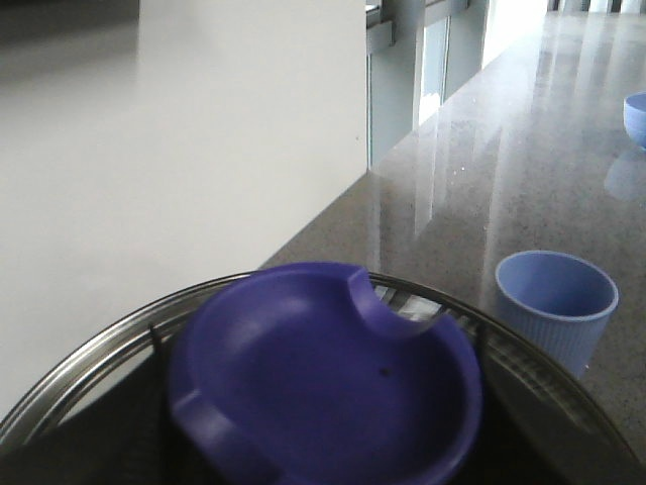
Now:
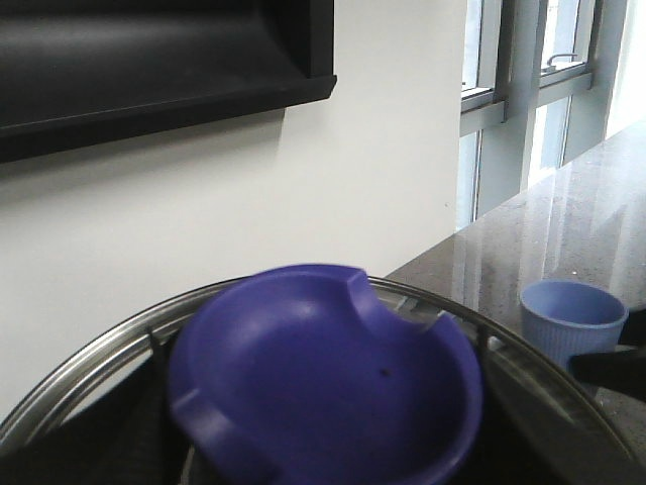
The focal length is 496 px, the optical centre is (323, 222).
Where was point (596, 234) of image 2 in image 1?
[511, 158]
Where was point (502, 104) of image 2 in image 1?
[389, 24]
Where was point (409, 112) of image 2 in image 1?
[310, 20]
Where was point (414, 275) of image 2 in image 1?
[330, 225]
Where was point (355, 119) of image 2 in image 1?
[244, 27]
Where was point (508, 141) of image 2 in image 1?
[398, 66]
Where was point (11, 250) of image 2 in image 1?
out of view
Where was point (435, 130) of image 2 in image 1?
[341, 46]
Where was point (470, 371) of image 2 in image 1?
on the gripper
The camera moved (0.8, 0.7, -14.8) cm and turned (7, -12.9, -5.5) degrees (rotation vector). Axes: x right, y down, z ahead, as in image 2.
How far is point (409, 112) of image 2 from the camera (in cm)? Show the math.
Match in image 1: (310, 20)
Lens distortion: small
With the camera's turn undone = (310, 20) rotated by (-7, 12.9, 5.5) degrees = (438, 89)
Parallax in x = 438 − 409 = 29 px
Pixels from centre = 438 − 323 = 115 px
Depth = (focal length × move right − pixels from centre × move ahead) ÷ parallax = (496 × 0.8 − 115 × (-14.8)) ÷ 29 = (396.8 − (-1702)) ÷ 29 = 2098.8 ÷ 29 = 72.4 cm
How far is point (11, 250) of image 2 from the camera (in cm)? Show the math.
Match in image 1: out of view, so can't triangulate
Depth ≈ 38.4 cm
